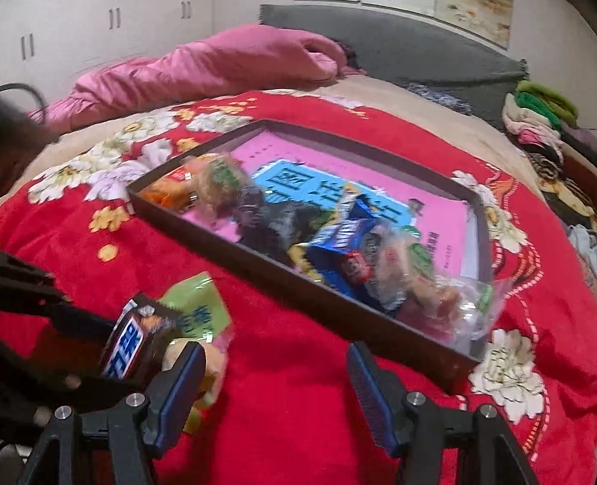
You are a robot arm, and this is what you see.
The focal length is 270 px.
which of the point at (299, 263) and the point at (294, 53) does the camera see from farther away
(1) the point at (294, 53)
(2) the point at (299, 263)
1
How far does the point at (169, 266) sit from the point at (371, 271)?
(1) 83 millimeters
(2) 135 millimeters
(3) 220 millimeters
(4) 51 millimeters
2
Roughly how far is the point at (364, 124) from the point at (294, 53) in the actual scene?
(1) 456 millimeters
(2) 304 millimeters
1
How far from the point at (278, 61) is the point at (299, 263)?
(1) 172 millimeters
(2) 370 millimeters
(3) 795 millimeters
3
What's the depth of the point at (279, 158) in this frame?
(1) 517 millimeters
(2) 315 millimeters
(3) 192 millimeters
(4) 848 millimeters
2
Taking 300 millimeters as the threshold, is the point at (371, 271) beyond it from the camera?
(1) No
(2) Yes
1
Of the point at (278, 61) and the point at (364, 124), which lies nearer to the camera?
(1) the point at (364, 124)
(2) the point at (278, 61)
1
